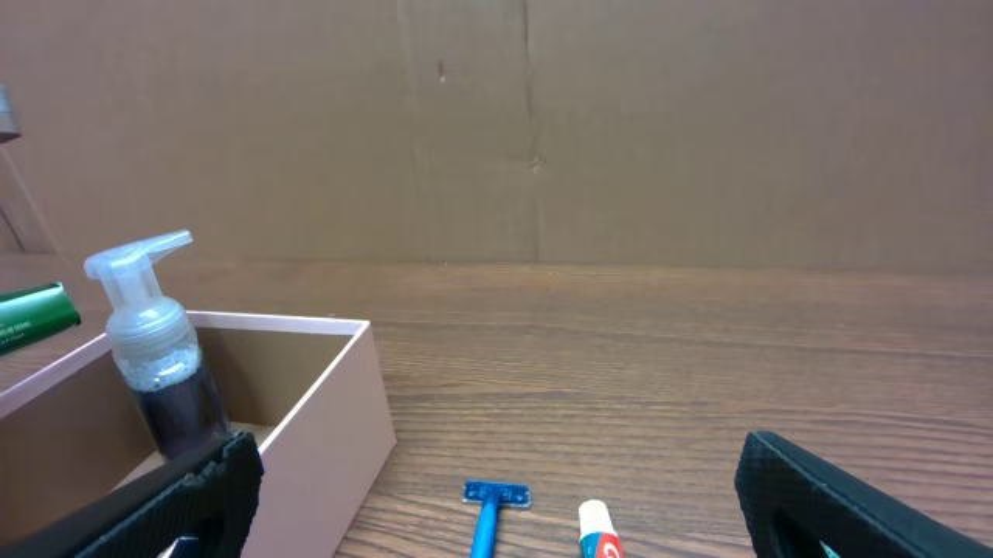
From the fingertips, the distance to the blue razor comes to 233 millimeters.
